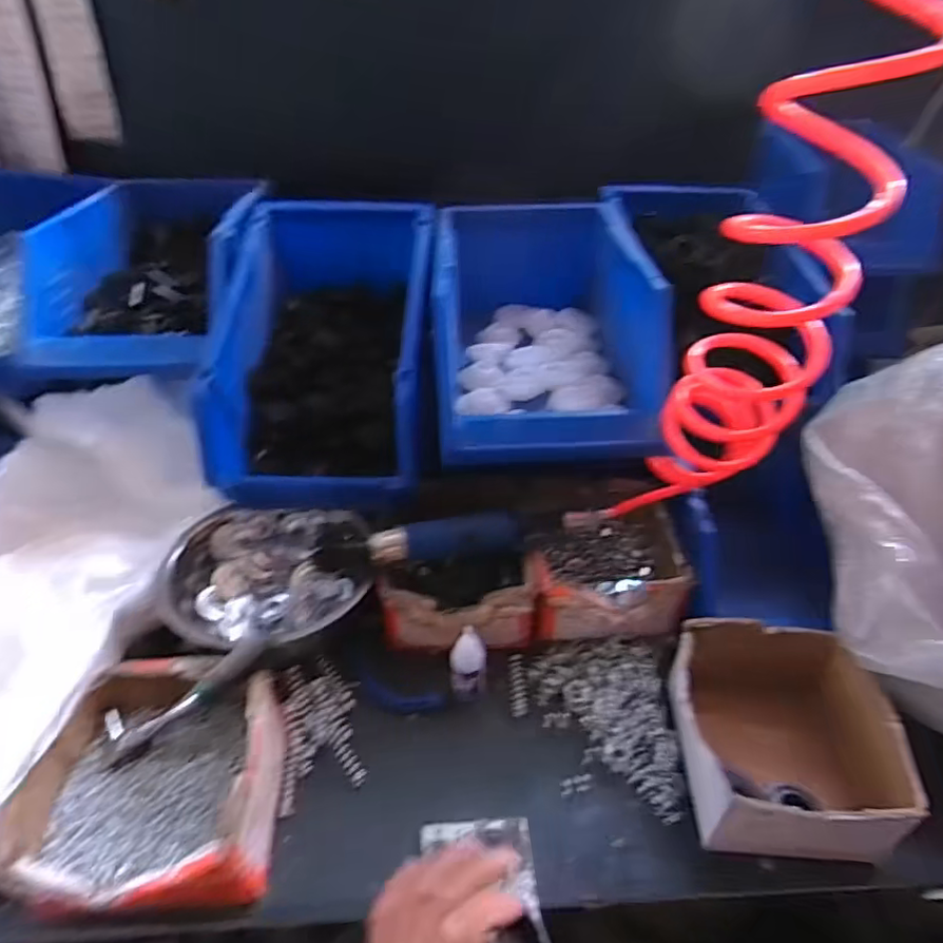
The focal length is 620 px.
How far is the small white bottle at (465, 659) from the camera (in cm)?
53.2
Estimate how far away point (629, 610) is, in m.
0.579
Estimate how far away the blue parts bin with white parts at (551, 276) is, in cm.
64.7
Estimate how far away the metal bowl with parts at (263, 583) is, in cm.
58.7
